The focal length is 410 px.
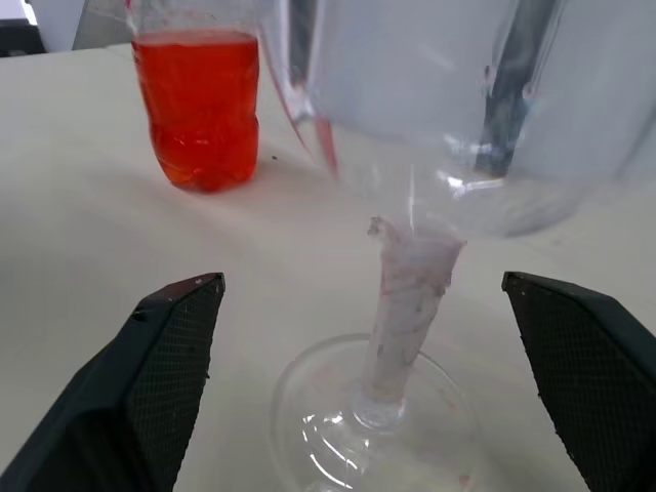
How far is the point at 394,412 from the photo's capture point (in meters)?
0.138

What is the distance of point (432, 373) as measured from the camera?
0.469 ft

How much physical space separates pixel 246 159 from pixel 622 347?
23.0 centimetres

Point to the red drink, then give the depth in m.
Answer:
(202, 108), 0.223 m

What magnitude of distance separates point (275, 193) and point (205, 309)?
0.178 meters

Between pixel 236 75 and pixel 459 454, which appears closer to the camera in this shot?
pixel 459 454

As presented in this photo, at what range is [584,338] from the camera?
0.232 ft

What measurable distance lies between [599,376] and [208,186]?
8.90 inches

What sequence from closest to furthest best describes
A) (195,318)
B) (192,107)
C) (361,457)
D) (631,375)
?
1. (631,375)
2. (195,318)
3. (361,457)
4. (192,107)

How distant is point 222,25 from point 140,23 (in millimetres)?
41

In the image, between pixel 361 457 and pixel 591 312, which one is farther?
pixel 361 457

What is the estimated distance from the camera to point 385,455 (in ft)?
0.420

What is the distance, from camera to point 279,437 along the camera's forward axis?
0.130m

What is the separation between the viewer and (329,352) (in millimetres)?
154

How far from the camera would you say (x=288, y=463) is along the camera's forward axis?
124 millimetres

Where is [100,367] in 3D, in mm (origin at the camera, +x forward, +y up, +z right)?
(60, -18, -34)

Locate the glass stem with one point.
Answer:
(407, 297)

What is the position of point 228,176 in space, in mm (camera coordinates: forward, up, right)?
(253, 44, -61)

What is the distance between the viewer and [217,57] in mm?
214
